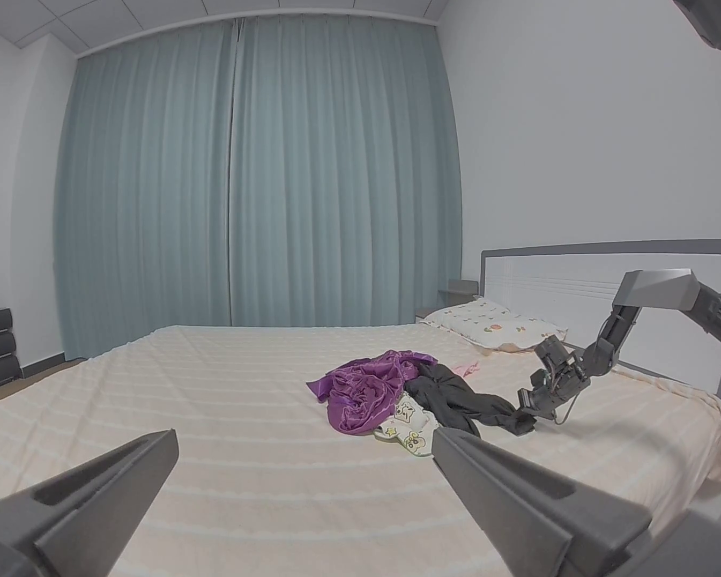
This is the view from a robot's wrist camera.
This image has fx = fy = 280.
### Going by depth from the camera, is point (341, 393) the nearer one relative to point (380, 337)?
yes

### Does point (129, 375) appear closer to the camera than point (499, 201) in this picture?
yes

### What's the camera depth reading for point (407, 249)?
Point (407, 249) sits 2.04 m from the camera.

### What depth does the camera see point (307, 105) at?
Point (307, 105) has a depth from the camera of 1.81 m.

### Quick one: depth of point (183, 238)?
The distance from the camera to point (183, 238) is 1.70 m.

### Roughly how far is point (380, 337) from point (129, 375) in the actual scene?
Measured point to point, point (380, 337) and point (129, 375) are 1.11 m apart.

